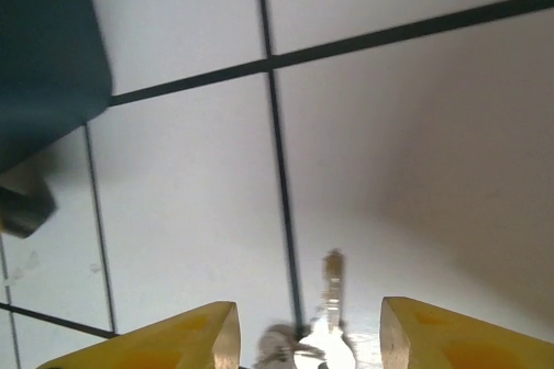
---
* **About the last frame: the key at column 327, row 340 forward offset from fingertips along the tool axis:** 0.9 inches
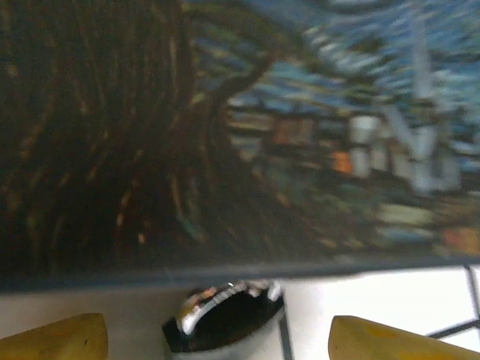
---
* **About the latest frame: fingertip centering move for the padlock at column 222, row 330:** right: 0.0 inches / up: 0.4 inches
